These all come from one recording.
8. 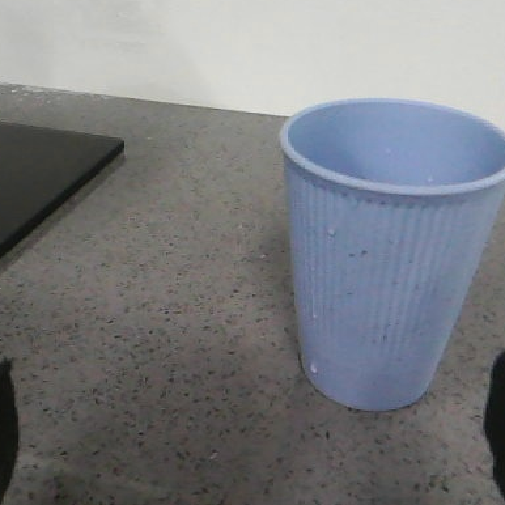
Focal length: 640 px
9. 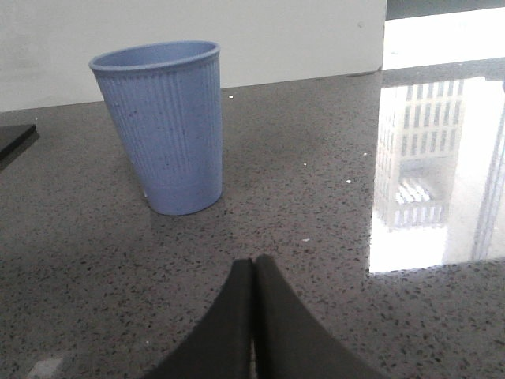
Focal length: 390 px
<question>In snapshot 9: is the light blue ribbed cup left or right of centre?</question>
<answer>left</answer>
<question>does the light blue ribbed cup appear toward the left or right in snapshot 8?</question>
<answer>right</answer>
